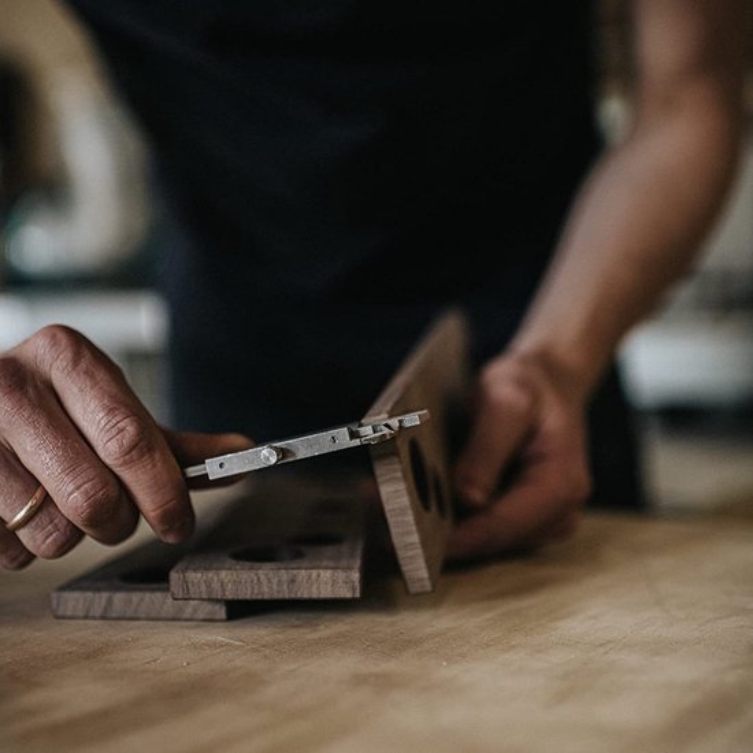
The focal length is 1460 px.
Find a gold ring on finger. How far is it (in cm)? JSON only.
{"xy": [28, 509], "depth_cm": 53.8}
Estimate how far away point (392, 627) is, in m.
0.528
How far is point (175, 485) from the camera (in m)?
0.541
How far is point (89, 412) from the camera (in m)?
0.533
